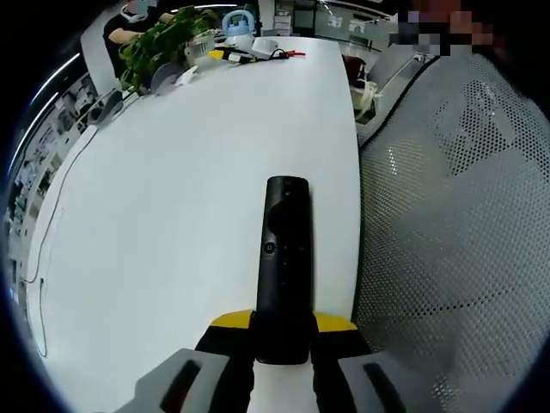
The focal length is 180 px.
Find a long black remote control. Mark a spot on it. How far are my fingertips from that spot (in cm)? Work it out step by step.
Where the fingertips would meet: at (280, 289), depth: about 12.4 cm
Long black remote control: at (284, 316), depth: about 9.9 cm
Ahead = object depth - fingertip depth = 9.9 - 12.4 = -2.5 cm
Right of the fingertips: about 0.2 cm
Down from the fingertips: about 0.8 cm
Distance = sqrt(ahead^2 + right^2 + down^2) = sqrt((-2.5)^2 + 0.2^2 + 0.8^2) = 2.6 cm
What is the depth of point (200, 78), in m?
0.336
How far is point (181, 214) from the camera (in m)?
0.158
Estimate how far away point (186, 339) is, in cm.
10.8
